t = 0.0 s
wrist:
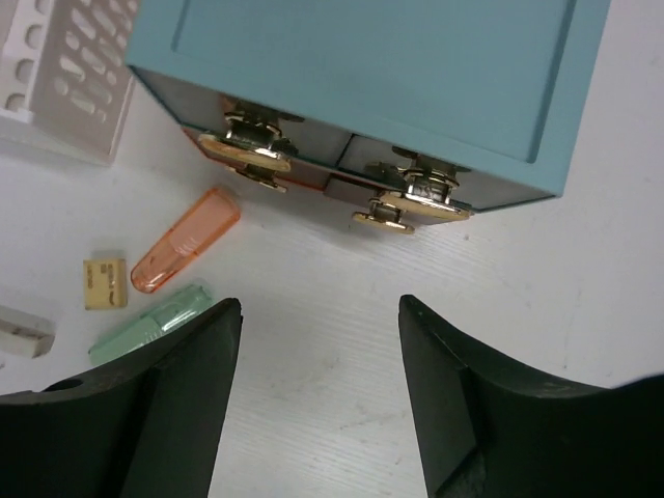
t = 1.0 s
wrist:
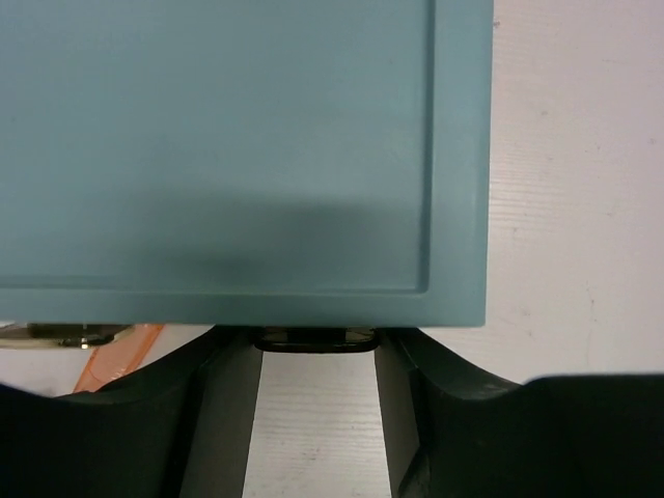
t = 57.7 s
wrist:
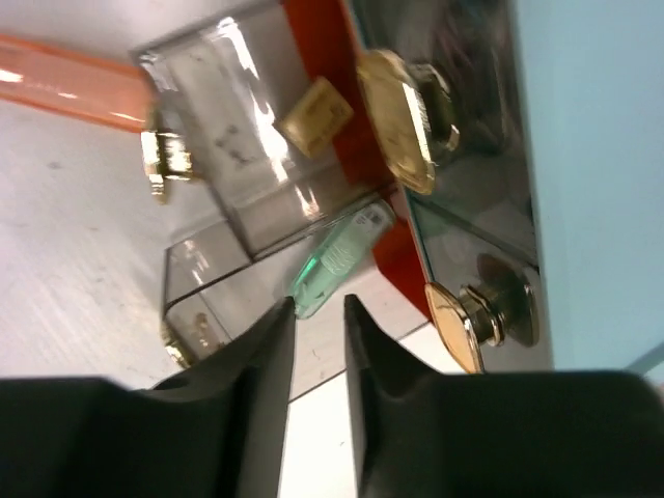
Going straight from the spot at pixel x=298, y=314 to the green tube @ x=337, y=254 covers 4.7 cm.
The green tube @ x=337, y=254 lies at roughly 24.5 cm from the camera.
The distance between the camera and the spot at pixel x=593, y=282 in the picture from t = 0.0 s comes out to 30.9 cm.
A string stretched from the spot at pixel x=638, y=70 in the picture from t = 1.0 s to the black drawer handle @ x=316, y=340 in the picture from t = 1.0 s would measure 26.3 cm.
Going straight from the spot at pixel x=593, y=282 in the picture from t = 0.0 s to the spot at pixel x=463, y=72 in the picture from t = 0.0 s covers 23.8 cm.
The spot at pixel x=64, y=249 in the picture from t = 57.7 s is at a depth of 19.5 cm.
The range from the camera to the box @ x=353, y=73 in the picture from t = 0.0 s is 14.3 cm.
